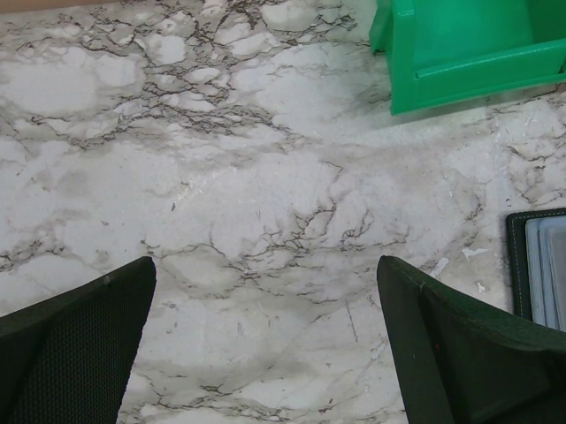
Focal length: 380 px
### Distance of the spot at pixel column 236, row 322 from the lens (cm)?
28.6

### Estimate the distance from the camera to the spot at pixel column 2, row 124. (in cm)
29.8

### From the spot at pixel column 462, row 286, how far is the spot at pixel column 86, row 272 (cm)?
28.1

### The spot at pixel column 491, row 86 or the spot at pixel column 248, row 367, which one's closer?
spot at pixel column 491, row 86

